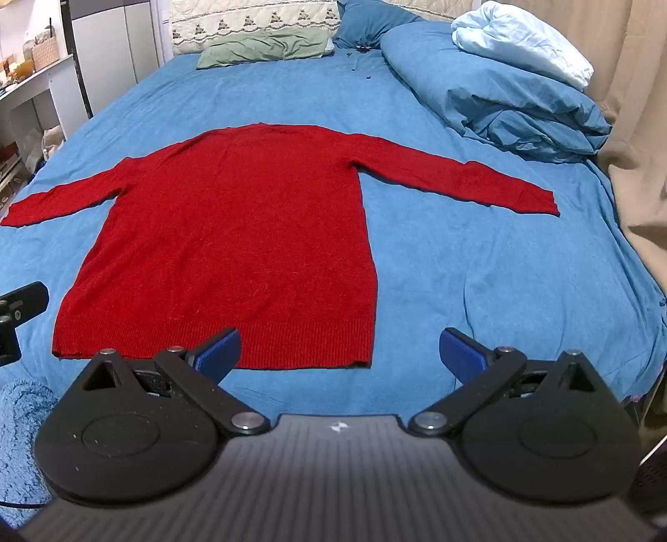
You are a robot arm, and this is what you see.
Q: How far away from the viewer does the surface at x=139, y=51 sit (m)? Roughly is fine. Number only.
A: 1.20
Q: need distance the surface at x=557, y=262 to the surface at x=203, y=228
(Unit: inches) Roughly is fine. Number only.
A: 22
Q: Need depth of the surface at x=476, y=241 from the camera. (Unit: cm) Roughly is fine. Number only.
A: 43
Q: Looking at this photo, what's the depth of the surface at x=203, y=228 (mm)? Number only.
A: 426
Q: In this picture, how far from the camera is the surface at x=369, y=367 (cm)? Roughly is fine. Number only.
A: 29
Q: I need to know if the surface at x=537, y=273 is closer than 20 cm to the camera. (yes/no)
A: No
